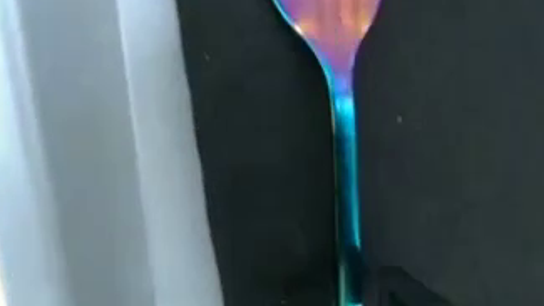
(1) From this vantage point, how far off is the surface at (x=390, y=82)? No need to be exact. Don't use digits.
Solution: eleven centimetres
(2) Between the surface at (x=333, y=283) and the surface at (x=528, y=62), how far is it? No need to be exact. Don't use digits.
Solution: six centimetres
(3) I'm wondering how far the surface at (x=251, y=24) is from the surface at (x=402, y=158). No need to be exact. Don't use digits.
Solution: four centimetres
